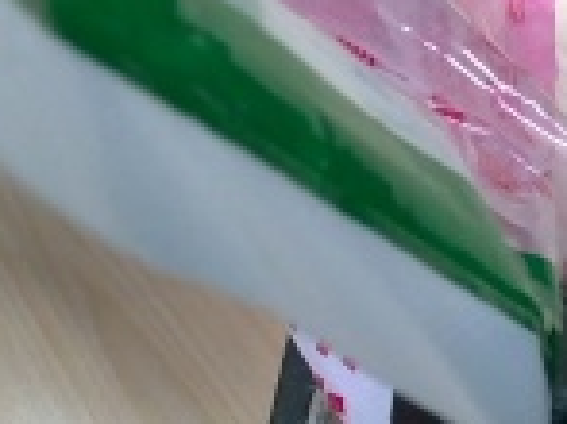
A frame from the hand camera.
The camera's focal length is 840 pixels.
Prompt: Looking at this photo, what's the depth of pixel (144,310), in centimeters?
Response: about 25.3 cm

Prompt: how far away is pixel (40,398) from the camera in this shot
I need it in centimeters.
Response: about 24.8 cm

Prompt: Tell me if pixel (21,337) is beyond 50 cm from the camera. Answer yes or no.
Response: no

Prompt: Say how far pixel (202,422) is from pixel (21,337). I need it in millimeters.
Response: about 64 mm

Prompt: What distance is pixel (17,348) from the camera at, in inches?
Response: about 10.2 in

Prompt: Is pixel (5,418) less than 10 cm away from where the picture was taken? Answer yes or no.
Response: no

